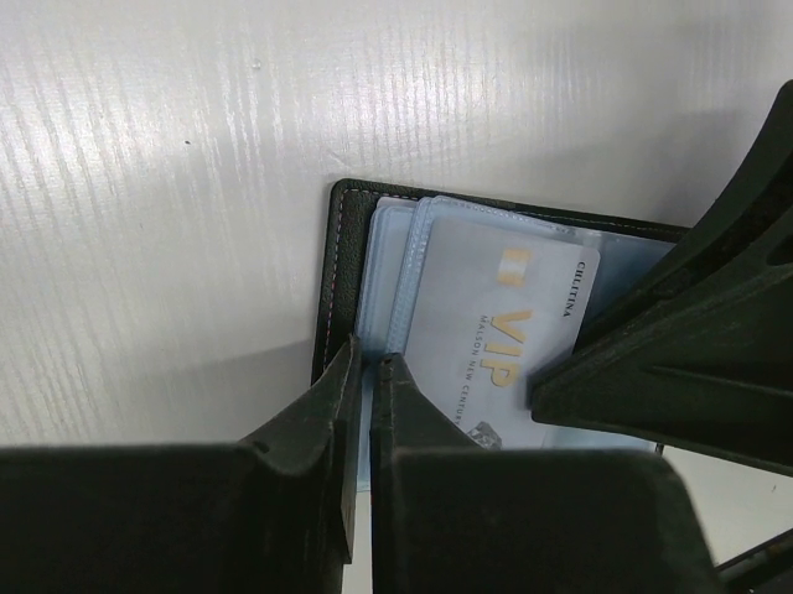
Project the fingertip-to-greyish credit card at [502, 300] vector onto the approach axis: how long is it? Answer in millimetres. Return JSON.
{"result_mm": 18}

Is the greyish credit card at [502, 300] rightward of where the gripper currently is? Return JSON.
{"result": true}

